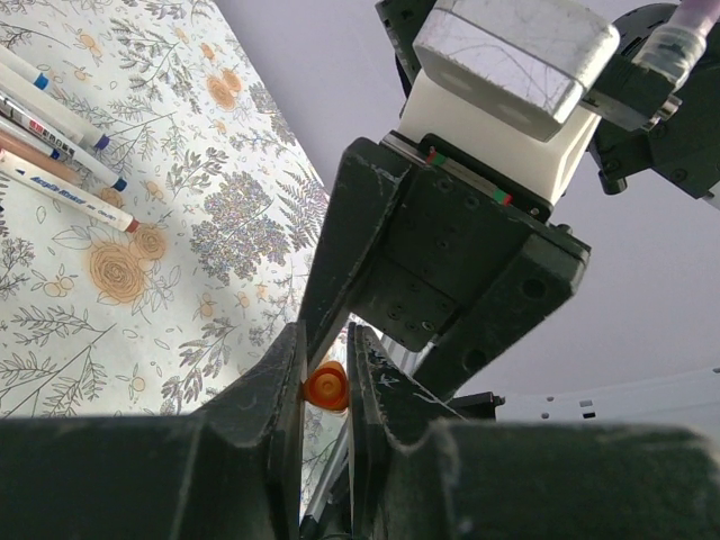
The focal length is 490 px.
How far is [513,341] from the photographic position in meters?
0.162

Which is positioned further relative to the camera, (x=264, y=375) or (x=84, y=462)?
(x=264, y=375)

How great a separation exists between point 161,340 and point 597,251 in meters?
0.536

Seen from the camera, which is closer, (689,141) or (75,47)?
(689,141)

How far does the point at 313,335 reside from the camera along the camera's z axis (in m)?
0.177

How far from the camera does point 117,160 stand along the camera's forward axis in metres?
0.358

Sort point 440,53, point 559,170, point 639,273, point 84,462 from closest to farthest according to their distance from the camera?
point 84,462, point 440,53, point 559,170, point 639,273

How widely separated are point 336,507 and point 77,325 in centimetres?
25.6

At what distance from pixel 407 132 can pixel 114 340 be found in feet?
0.761

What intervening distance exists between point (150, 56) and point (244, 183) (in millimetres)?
144

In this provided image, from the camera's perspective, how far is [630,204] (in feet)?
1.956

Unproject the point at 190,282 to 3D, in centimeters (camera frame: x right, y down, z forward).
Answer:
(-13.3, 1.0, 37.3)

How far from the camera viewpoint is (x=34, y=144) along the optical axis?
29.2cm

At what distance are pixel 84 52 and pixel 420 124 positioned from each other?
0.336 m

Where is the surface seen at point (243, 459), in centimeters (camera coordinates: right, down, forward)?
(-1.1, 1.7, 4.3)

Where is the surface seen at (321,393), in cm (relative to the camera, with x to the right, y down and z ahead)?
(-1.0, 3.0, 11.8)

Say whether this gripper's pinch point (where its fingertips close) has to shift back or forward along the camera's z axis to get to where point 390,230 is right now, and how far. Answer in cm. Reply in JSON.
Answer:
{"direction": "forward", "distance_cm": 3.1}

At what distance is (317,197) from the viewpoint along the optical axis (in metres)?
0.624

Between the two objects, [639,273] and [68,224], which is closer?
[68,224]

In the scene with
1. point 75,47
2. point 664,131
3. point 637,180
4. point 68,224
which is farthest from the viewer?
point 637,180

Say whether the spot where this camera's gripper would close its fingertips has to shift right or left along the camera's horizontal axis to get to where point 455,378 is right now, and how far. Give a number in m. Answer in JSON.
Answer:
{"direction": "right", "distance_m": 0.042}

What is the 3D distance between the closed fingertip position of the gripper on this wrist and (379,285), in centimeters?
5.7

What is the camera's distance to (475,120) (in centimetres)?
15.9

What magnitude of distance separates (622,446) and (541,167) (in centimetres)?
13.8

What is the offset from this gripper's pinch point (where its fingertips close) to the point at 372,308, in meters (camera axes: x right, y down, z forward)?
(0.014, -0.003, 0.063)

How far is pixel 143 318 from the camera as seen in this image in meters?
0.323

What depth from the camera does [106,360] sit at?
0.288 meters
